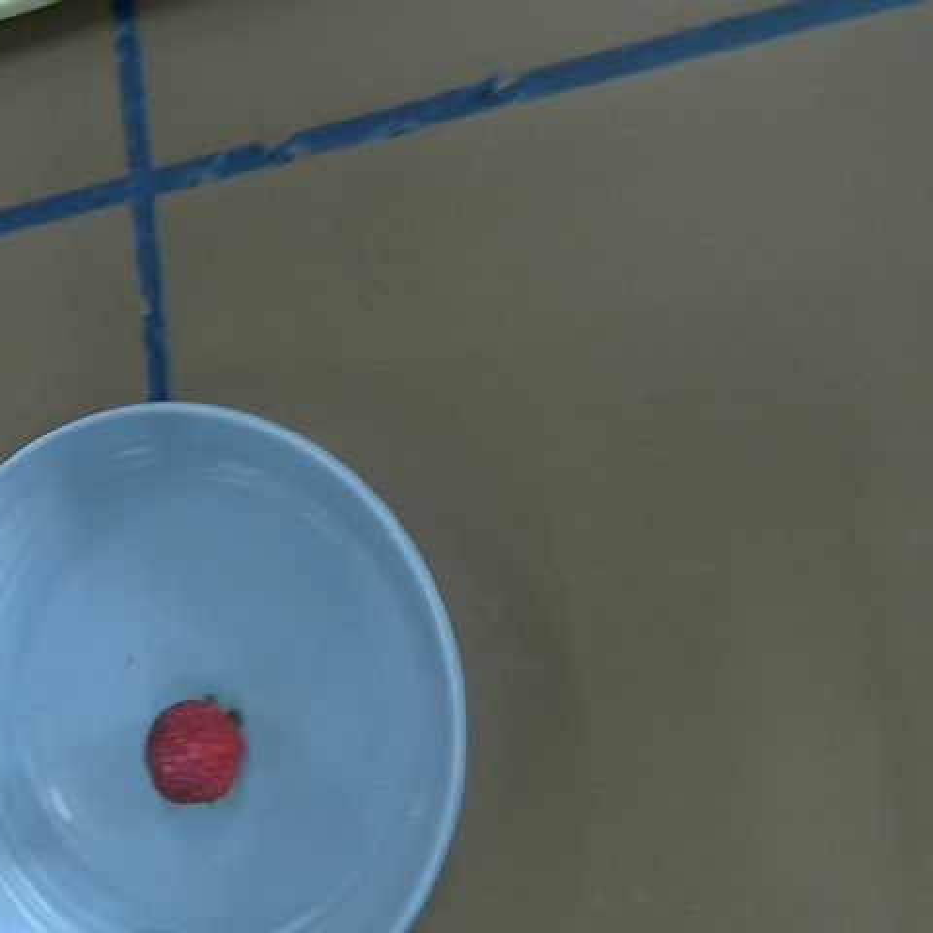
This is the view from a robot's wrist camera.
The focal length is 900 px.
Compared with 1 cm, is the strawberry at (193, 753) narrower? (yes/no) no
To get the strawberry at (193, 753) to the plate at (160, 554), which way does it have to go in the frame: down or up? up
